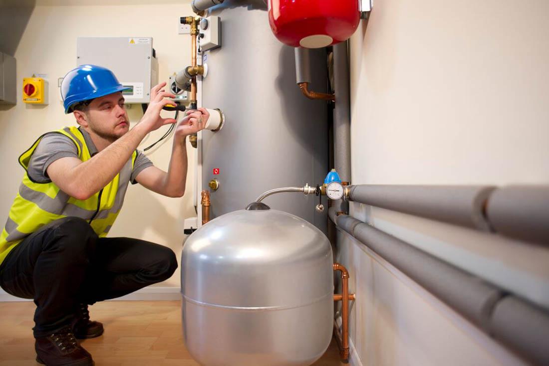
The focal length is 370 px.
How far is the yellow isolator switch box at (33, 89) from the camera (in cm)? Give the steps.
Edge pixels: (35, 77), (35, 104)
True span ≈ 13.3 cm
Span in the image = 104 - 77 = 27 px
Depth = focal length * true span / span in the image = 370 * 13.3 / 27 = 182.3 cm
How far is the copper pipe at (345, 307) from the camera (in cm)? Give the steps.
Edge pixels: (343, 266), (343, 362)
True span ≈ 26.0 cm
Span in the image = 362 - 266 = 96 px
Depth = focal length * true span / span in the image = 370 * 26.0 / 96 = 100.2 cm
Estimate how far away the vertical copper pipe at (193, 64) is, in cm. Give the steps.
Edge pixels: (193, 30), (193, 104)
True span ≈ 27.4 cm
Span in the image = 104 - 30 = 74 px
Depth = focal length * true span / span in the image = 370 * 27.4 / 74 = 137.0 cm
